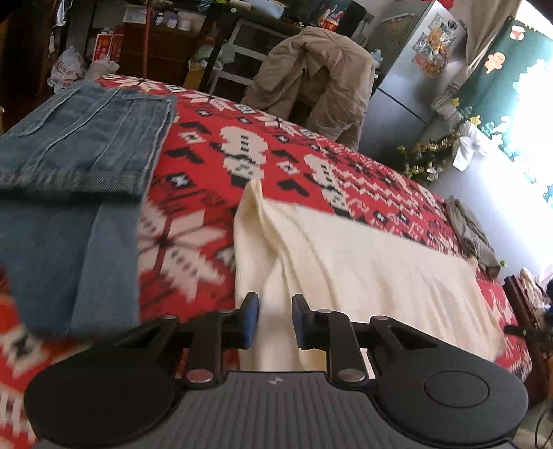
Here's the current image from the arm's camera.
the depth at point (336, 277)? Answer: 8.0 inches
Let me know the depth of point (221, 116). Answer: 13.8 inches
Can you tell how far point (418, 222) is from the camera? Answer: 16.6 inches
